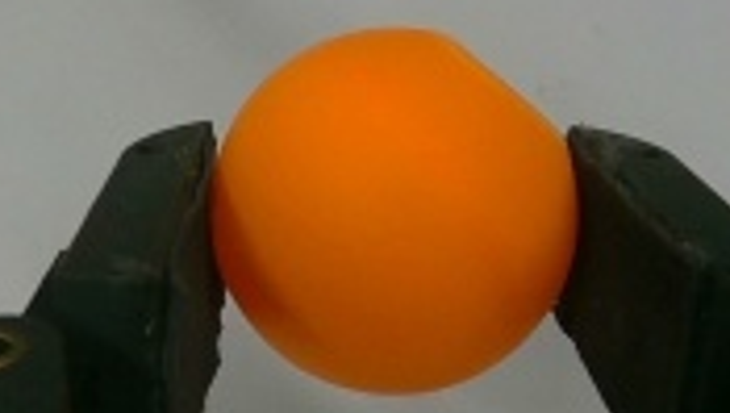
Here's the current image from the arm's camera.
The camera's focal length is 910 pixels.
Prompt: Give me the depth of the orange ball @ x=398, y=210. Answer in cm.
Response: ~7 cm

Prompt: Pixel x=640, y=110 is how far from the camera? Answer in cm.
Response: ~19 cm

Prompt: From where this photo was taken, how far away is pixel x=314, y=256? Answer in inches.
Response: ~3 in

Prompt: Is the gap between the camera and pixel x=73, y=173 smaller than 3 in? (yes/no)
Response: No

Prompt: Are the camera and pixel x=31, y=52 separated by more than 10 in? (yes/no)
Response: No

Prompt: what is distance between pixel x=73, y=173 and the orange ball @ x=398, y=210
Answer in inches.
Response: ~5 in

